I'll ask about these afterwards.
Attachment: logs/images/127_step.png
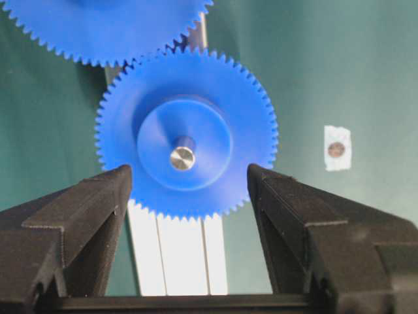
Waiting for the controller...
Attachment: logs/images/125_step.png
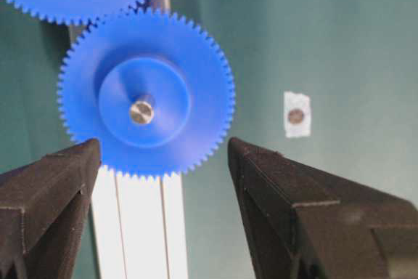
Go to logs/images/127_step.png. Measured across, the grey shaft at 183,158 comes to 1.1cm.
